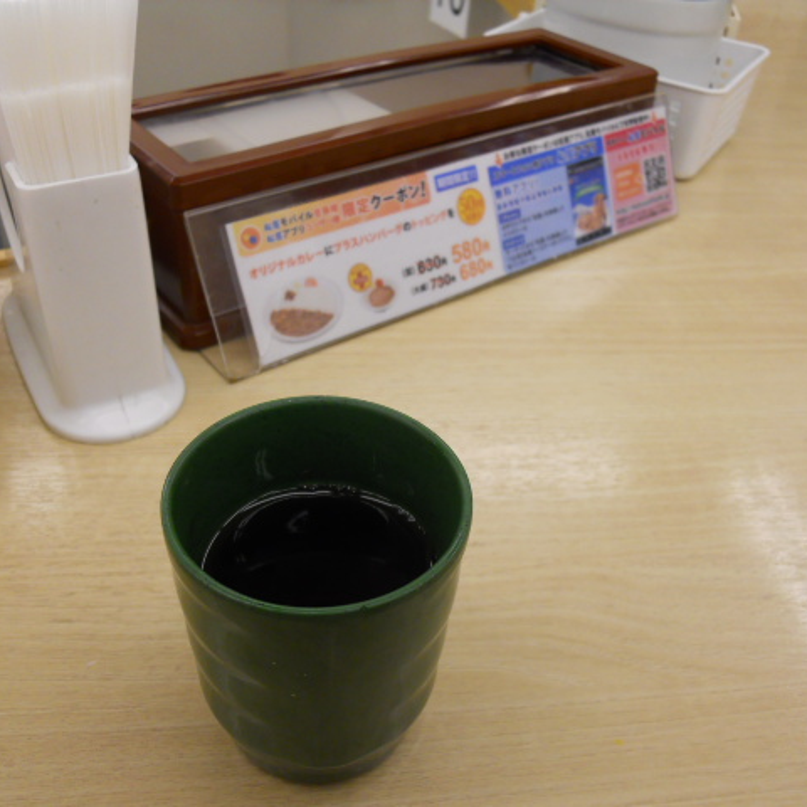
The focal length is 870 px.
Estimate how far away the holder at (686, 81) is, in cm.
62.9
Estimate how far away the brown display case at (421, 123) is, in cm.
48.5
